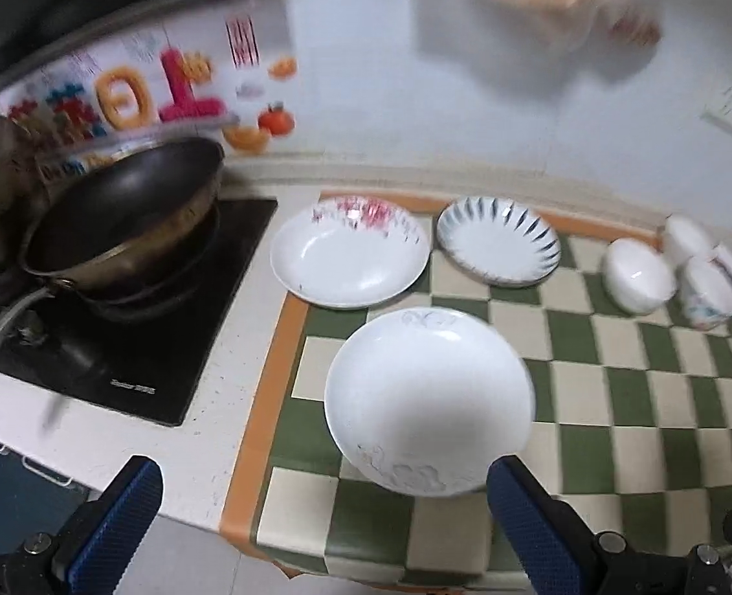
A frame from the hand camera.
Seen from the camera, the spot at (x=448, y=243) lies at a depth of 0.55 metres.
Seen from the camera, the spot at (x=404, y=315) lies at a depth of 0.44 metres.
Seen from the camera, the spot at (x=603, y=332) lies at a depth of 0.45 metres.
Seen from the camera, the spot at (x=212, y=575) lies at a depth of 0.87 metres.
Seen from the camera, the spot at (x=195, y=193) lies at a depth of 0.42 metres.
